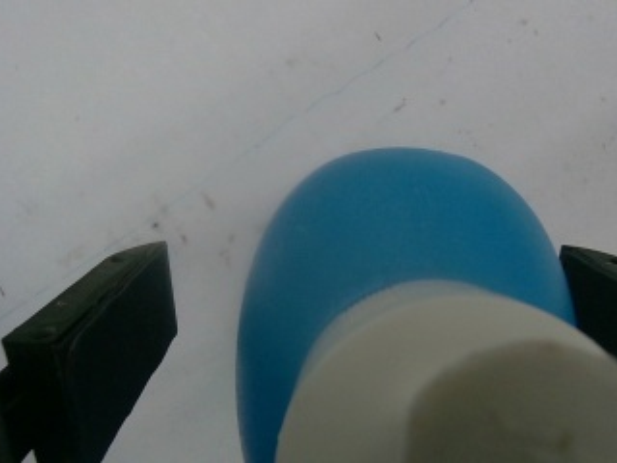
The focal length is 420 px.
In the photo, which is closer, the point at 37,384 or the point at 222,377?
the point at 37,384

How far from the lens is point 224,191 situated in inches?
8.80

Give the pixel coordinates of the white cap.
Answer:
(475,384)

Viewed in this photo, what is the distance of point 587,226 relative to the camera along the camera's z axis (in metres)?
0.215

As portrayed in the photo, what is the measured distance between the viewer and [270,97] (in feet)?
0.727

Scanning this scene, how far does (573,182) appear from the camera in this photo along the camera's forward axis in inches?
8.48

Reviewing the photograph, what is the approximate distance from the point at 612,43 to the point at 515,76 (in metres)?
0.053

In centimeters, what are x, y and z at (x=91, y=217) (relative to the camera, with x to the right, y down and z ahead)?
(-11.7, -0.8, 22.7)

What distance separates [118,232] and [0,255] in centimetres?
6.7

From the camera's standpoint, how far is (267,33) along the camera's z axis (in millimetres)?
221

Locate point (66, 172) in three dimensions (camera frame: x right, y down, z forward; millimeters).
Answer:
(-131, -32, 227)

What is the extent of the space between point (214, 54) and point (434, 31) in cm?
11.7

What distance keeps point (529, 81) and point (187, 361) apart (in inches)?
9.22

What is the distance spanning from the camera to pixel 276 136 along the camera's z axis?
0.222 metres

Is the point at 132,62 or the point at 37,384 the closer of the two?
the point at 37,384

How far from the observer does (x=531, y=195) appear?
0.216 m

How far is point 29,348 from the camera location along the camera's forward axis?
61 mm
